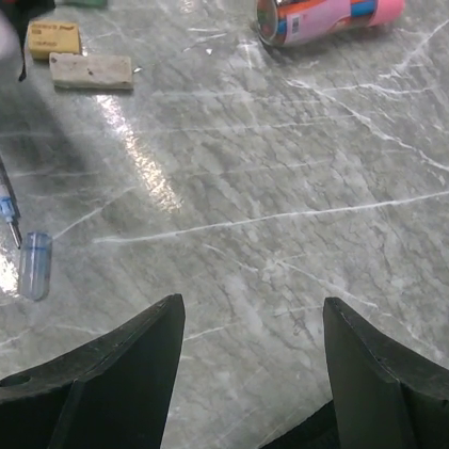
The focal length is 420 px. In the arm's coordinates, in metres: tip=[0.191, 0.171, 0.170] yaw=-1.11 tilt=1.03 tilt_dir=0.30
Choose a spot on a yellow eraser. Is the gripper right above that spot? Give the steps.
Yellow eraser: at (50, 36)
Where the gripper would land: (202, 307)
Error right in the image ≈ -0.111 m
Error up in the image ≈ 0.186 m
Image right, in the arm's axes = (cos(yaw), sin(yaw)) = (cos(-1.11), sin(-1.11)) = (0.445, -0.896)
Image up, in the arm's axes = (-sin(yaw), cos(yaw)) = (0.896, 0.445)
Move = error right × image right + error up × image up = -0.111 × (0.445, -0.896) + 0.186 × (0.896, 0.445) = (0.117, 0.182) m
Goal = tip + move = (0.191, 0.171) + (0.117, 0.182) = (0.308, 0.353) m
Distance to move = √(0.117² + 0.182²) = 0.216 m
Lined up (within 0.02 m)? 0.216 ≥ 0.02, so no
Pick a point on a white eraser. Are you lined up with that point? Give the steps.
White eraser: at (74, 71)
Where the gripper would land: (202, 307)
Error right in the image ≈ -0.095 m
Error up in the image ≈ 0.162 m
Image right, in the arm's axes = (cos(yaw), sin(yaw)) = (cos(-1.11), sin(-1.11)) = (0.445, -0.896)
Image up, in the arm's axes = (-sin(yaw), cos(yaw)) = (0.896, 0.445)
Move = error right × image right + error up × image up = -0.095 × (0.445, -0.896) + 0.162 × (0.896, 0.445) = (0.103, 0.157) m
Goal = tip + move = (0.191, 0.171) + (0.103, 0.157) = (0.294, 0.328) m
Distance to move = √(0.103² + 0.157²) = 0.188 m
Lined up (within 0.02 m)? 0.188 ≥ 0.02, so no
